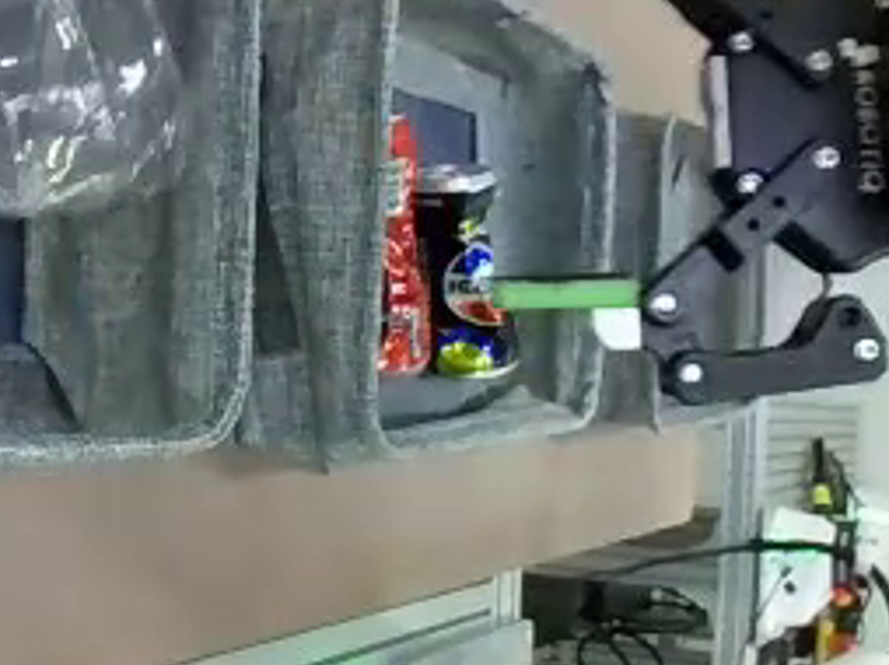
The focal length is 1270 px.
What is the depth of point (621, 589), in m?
2.283
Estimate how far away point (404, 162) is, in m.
0.591
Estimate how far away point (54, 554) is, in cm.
49.1
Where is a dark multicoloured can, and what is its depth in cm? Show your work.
Location: (456, 334)
Edge pixels: (452, 167), (477, 375)
Span in pixels = √((477 - 452)² + (375 - 167)²) = 209 px
Physical span ≈ 11.4 cm
Distance from the camera = focal length × physical span / span in pixels = 1270 × 11.4 / 209 = 69.3 cm
